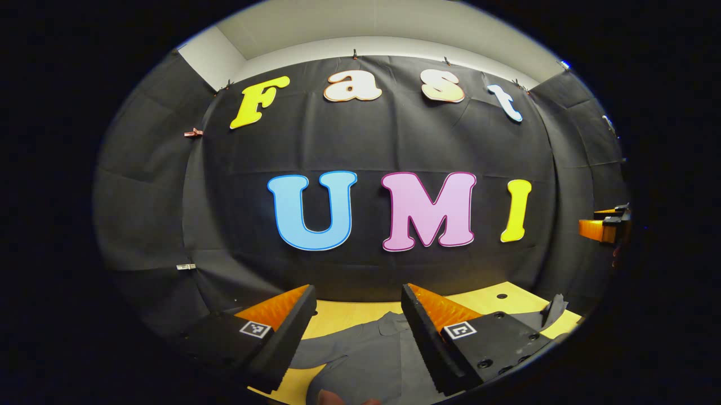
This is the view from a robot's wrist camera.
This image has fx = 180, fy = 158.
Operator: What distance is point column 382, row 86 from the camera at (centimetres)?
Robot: approx. 60.3 cm
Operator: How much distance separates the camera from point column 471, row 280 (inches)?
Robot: approx. 25.1 in
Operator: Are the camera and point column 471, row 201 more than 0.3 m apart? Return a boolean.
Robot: true
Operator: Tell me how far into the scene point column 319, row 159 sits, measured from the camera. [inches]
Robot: approx. 24.2 in
